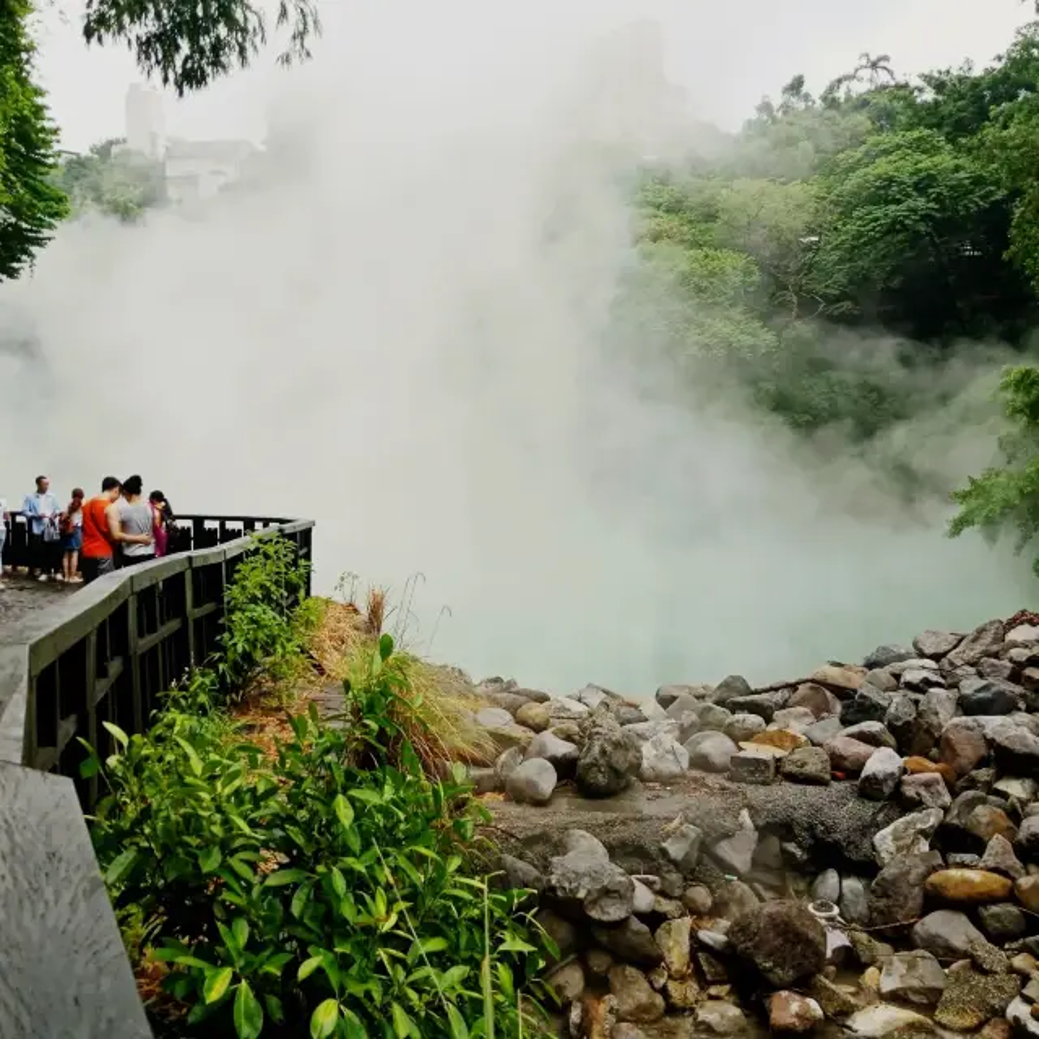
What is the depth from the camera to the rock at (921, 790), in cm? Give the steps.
Edges: (898, 790), (948, 790)
Real size across the view: about 33.2 cm
Size in pixels = 948 - 898 = 50 px
Focal length: about 960 px
Depth = focal length * real size / size in pixels = 960 * 33.2 / 50 = 637.4 cm
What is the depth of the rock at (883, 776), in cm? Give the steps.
Edges: (892, 748), (870, 799)
Real size across the view: about 36.6 cm
Size in pixels = sqrt((892 - 870)^2 + (799 - 748)^2) = 56 px
Depth = focal length * real size / size in pixels = 960 * 36.6 / 56 = 627.4 cm
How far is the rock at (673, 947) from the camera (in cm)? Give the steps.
Edges: (674, 918), (675, 978)
Real size across the view: about 31.0 cm
Size in pixels = sqrt((675 - 674)^2 + (978 - 918)^2) = 60 px
Depth = focal length * real size / size in pixels = 960 * 31.0 / 60 = 496.0 cm
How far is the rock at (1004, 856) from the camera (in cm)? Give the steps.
Edges: (980, 858), (1025, 874)
Real size across the view: about 27.2 cm
Size in pixels = sqrt((1025 - 980)^2 + (874 - 858)^2) = 48 px
Depth = focal length * real size / size in pixels = 960 * 27.2 / 48 = 544.0 cm
